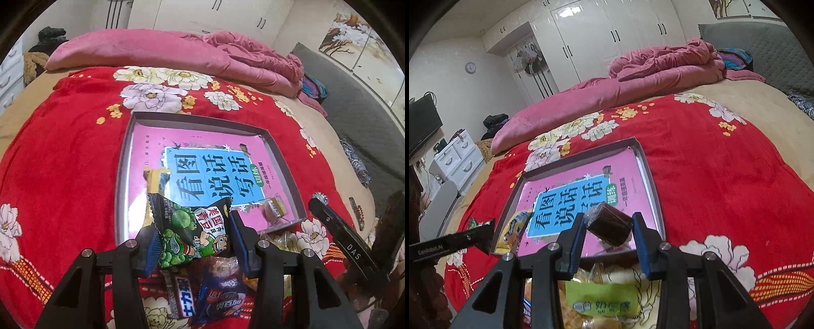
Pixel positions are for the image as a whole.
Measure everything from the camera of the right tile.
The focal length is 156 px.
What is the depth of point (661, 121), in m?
0.356
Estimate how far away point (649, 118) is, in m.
0.384
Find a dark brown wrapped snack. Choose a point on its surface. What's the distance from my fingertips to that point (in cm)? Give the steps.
Where the fingertips would meet: at (611, 219), depth ~ 12.9 cm
Dark brown wrapped snack: at (609, 225), depth ~ 10.6 cm
Ahead = object depth - fingertip depth = 10.6 - 12.9 = -2.3 cm
Right of the fingertips ~ -0.2 cm
Down from the fingertips ~ -0.2 cm
Distance = sqrt(ahead**2 + right**2 + down**2) = sqrt((-2.3)**2 + (-0.2)**2 + (-0.2)**2) = 2.3 cm
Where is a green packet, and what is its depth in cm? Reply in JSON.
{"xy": [604, 301], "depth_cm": 12.0}
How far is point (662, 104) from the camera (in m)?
0.427
